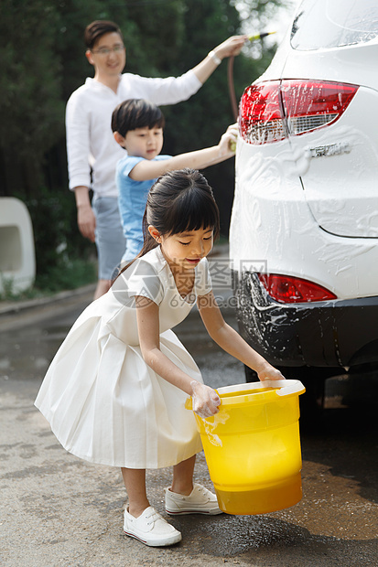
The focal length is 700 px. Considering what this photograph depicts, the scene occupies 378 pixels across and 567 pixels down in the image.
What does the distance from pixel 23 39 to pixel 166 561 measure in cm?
766

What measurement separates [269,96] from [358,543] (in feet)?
4.75

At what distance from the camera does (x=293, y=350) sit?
236 centimetres

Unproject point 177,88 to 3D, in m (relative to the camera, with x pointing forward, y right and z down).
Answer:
(4.13, -0.07, -1.15)

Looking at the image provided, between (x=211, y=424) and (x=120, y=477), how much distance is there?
0.86m

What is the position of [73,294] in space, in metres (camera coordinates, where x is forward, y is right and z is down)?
(9.30, -1.52, 0.14)

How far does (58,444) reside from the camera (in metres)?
3.15

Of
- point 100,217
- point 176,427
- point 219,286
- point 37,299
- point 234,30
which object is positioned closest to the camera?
point 176,427

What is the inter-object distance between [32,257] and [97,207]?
5.15 m

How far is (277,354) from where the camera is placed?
2.39 m

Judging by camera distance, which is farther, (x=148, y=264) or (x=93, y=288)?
(x=93, y=288)

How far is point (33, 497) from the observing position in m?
2.60

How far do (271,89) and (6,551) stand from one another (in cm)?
172

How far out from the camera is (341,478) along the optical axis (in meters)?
2.61

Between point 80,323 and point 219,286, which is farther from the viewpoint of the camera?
point 219,286

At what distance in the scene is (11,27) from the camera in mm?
8188

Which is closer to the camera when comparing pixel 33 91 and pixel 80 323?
pixel 80 323

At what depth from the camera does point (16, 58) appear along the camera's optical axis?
852cm

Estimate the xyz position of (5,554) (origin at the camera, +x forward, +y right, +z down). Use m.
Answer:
(2.16, -0.56, 0.83)

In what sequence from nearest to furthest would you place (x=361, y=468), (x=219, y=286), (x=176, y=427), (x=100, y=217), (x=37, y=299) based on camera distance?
(x=176, y=427) < (x=361, y=468) < (x=219, y=286) < (x=100, y=217) < (x=37, y=299)

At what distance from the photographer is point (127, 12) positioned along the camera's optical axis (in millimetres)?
12234

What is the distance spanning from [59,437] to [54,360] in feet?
0.87

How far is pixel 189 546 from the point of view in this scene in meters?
2.17
